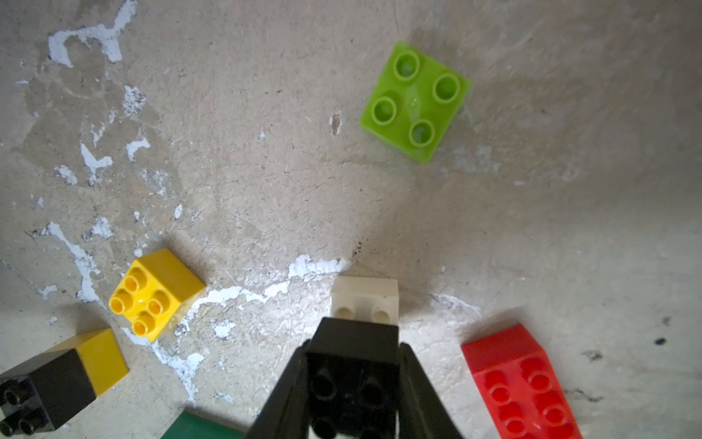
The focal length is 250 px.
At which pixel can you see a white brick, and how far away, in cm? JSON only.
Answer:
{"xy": [364, 298], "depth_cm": 11.1}

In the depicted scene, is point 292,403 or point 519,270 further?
point 519,270

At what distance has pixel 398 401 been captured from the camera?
79 millimetres

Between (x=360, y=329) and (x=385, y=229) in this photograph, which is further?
(x=385, y=229)

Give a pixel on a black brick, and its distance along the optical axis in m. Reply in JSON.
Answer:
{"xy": [353, 384], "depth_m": 0.079}

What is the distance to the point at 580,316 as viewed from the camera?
117 millimetres

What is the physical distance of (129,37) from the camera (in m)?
0.126

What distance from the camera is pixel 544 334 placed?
12.1 cm

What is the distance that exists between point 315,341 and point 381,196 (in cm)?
6.7

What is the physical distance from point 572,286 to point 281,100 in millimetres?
161

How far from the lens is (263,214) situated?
132 millimetres

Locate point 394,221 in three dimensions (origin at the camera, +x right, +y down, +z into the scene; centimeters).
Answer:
(2.3, 0.1, 12.3)

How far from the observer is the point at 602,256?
11.2cm

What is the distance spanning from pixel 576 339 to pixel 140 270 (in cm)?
22.0

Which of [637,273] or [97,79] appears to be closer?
[637,273]

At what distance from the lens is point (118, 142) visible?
13.8 cm

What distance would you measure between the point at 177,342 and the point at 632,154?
0.253 metres

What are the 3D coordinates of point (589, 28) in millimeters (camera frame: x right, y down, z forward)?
(96, -71, 98)

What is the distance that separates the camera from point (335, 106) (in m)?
0.117
